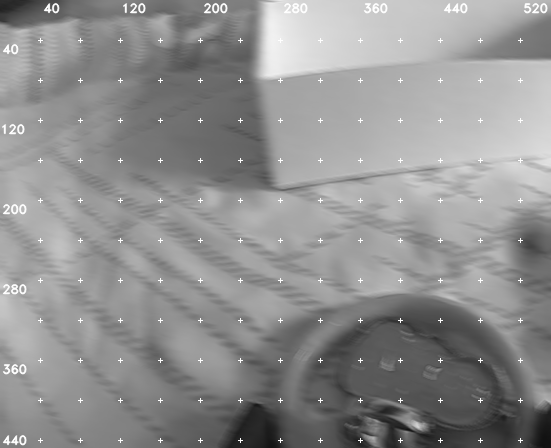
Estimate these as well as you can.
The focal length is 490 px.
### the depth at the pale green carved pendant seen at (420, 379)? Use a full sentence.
The camera's distance to the pale green carved pendant seen at (420, 379) comes out to 12.0 centimetres.

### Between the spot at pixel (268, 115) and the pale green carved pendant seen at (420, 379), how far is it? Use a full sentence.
The direct distance between the pale green carved pendant seen at (420, 379) and the spot at pixel (268, 115) works out to 10.1 centimetres.

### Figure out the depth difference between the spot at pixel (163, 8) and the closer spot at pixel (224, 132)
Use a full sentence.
The camera's distance to the spot at pixel (163, 8) is greater than its distance to the spot at pixel (224, 132) by 11.3 centimetres.

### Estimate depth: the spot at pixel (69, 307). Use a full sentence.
The spot at pixel (69, 307) appears at a camera distance of 16.7 centimetres.

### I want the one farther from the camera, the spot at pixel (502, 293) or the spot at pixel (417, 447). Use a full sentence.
Seen from the camera, of the spot at pixel (502, 293) and the spot at pixel (417, 447) the further one is the spot at pixel (502, 293).

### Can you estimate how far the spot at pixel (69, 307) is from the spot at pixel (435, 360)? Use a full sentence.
A string stretched from the spot at pixel (435, 360) to the spot at pixel (69, 307) would measure 12.8 centimetres.

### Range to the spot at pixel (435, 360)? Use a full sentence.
Relative to the camera, the spot at pixel (435, 360) sits at a depth of 12.2 centimetres.

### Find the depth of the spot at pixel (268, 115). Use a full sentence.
The depth of the spot at pixel (268, 115) is 16.8 centimetres.

